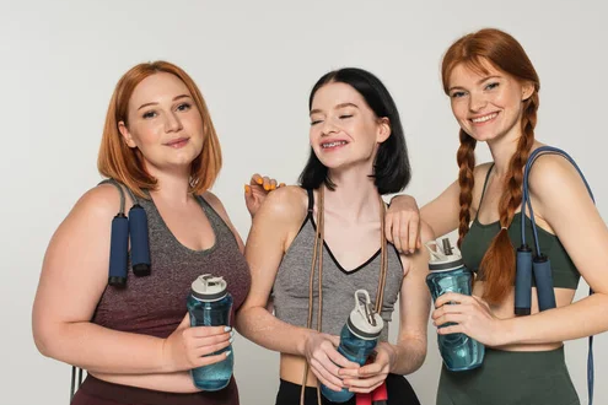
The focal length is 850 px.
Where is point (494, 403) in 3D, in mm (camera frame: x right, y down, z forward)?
(570, 601, 2535)

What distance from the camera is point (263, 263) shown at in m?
2.69

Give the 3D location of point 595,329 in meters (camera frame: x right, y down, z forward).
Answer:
(0.84, 0.37, 2.44)

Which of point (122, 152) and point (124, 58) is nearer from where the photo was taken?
point (122, 152)

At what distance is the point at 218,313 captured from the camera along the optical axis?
2.27 meters

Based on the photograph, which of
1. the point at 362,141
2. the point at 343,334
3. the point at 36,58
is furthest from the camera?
the point at 36,58

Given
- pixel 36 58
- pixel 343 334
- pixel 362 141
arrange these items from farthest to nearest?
pixel 36 58, pixel 362 141, pixel 343 334

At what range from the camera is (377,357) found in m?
2.40

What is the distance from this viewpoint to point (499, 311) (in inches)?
103

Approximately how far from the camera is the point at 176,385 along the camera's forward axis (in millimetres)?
2426

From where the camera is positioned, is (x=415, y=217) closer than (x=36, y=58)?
Yes

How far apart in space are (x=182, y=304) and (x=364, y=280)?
0.57 meters

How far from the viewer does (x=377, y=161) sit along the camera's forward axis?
2.86 m

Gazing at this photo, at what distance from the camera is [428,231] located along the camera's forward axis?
279 cm

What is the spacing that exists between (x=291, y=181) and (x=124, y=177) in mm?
2161

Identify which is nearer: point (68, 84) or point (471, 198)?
point (471, 198)

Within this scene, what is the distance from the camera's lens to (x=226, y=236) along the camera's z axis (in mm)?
2703

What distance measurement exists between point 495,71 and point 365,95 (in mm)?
411

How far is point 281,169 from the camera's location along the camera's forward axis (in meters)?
4.62

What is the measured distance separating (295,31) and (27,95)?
1.48 m

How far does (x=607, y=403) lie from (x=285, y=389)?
279cm

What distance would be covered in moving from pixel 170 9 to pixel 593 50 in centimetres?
239

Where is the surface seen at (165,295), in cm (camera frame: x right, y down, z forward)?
(-40, 26, 244)
